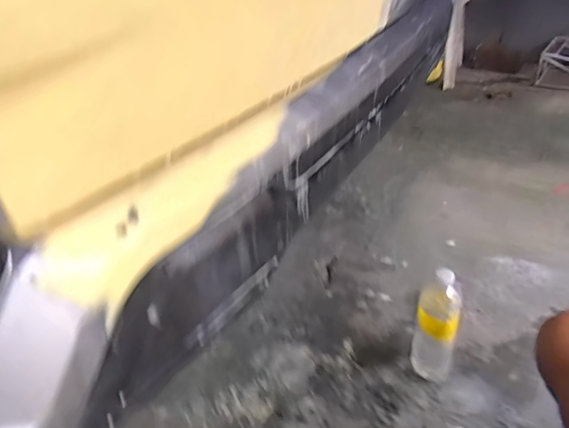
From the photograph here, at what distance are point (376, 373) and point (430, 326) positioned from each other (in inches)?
7.51

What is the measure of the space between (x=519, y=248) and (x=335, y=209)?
0.55m

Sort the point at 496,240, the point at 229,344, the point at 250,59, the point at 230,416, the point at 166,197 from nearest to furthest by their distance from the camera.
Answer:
1. the point at 166,197
2. the point at 250,59
3. the point at 230,416
4. the point at 229,344
5. the point at 496,240

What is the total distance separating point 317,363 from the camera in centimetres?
96.8

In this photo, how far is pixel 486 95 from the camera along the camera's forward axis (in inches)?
86.37

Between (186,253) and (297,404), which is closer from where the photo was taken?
(186,253)

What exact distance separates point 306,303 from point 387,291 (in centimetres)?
20.9

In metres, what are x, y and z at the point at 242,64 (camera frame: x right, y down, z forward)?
(-0.047, -0.165, 0.487)

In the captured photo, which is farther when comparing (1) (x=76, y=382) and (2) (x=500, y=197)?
(2) (x=500, y=197)

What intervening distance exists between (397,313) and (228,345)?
16.29 inches

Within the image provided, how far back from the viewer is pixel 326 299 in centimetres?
115.7

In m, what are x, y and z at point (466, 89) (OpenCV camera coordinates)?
(0.923, -0.630, 2.246)

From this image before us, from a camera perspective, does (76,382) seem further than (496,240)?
No

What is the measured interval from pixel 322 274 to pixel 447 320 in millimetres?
446

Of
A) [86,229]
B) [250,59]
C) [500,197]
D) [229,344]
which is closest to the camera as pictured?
[86,229]

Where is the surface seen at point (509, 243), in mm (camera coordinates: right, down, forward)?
(626, 83, 1233)

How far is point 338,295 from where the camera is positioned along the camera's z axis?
1.16 metres

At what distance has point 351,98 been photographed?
570mm

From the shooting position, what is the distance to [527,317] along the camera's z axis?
102.5 centimetres

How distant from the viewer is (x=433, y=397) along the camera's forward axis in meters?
0.88

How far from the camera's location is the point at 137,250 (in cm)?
35.5

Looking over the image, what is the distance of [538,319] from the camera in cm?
101.4

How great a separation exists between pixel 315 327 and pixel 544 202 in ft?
2.94
